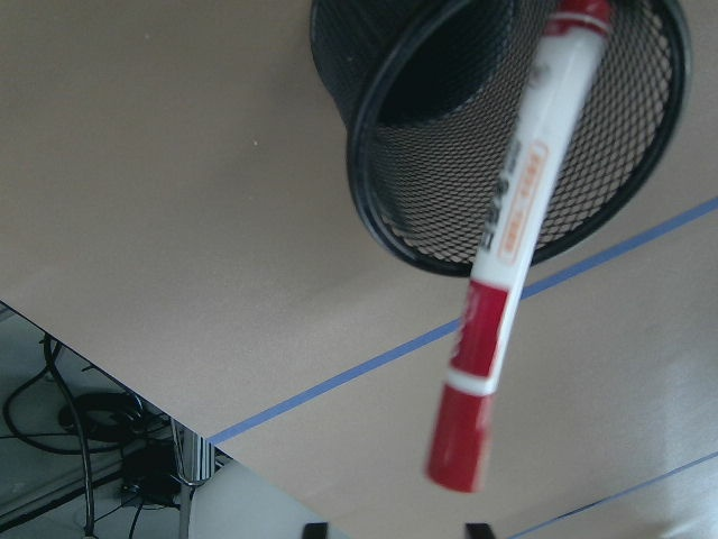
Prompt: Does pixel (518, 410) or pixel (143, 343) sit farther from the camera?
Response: pixel (518, 410)

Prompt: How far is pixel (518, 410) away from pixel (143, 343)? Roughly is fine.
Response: 294 mm

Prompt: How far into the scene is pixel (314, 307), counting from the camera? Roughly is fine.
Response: 304 mm

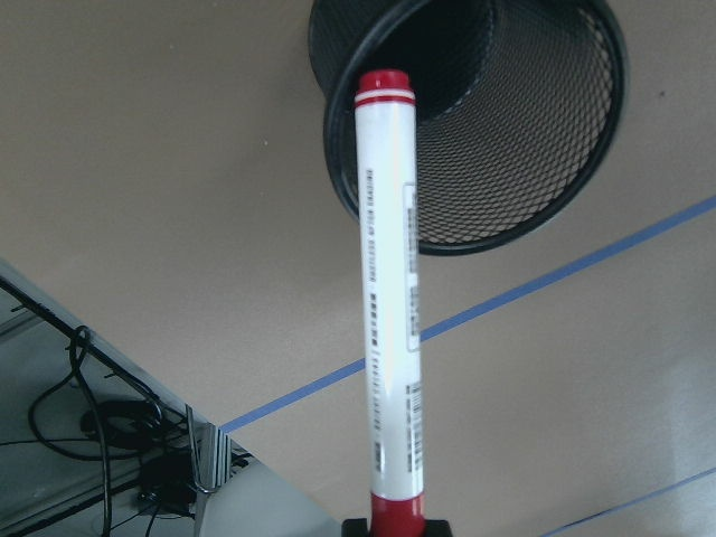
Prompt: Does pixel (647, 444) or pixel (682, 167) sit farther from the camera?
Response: pixel (647, 444)

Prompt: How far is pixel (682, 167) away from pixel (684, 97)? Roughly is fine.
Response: 46 mm

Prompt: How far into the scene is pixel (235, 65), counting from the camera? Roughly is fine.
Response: 231 mm

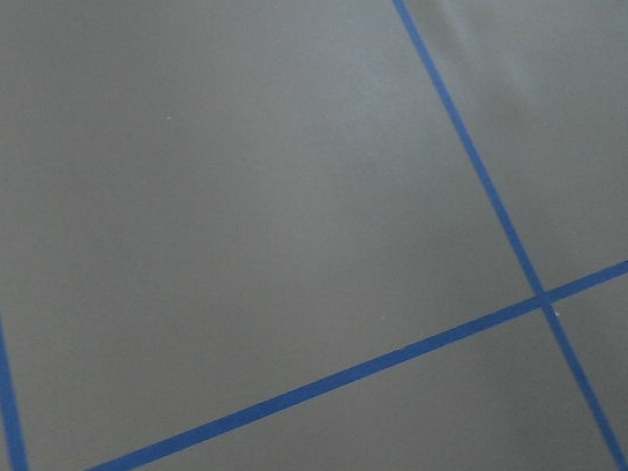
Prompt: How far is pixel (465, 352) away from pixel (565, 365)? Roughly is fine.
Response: 86 mm

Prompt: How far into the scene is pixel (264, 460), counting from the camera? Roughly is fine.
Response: 367 mm

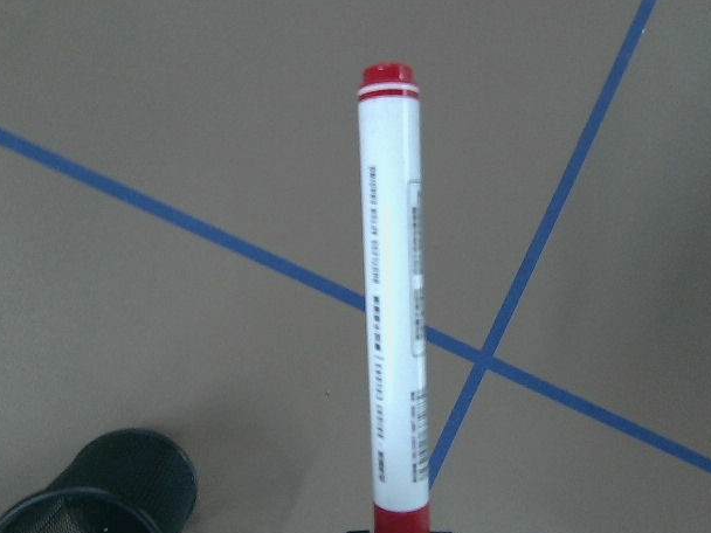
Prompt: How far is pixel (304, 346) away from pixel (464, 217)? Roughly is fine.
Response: 146 mm

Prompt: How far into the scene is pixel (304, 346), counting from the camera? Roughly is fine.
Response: 379 mm

